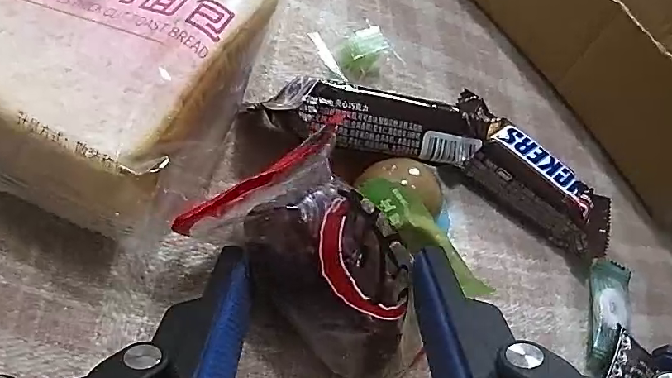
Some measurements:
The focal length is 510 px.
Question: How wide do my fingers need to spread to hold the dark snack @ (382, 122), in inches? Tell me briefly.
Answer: The estimated width of the dark snack @ (382, 122) is 0.7 in.

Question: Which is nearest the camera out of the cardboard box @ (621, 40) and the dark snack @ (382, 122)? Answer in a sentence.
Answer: Of the dark snack @ (382, 122) and the cardboard box @ (621, 40), the one nearer the lens is the dark snack.

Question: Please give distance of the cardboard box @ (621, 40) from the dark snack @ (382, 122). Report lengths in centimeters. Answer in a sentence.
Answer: Going straight from the cardboard box @ (621, 40) to the dark snack @ (382, 122) covers 13.9 cm.

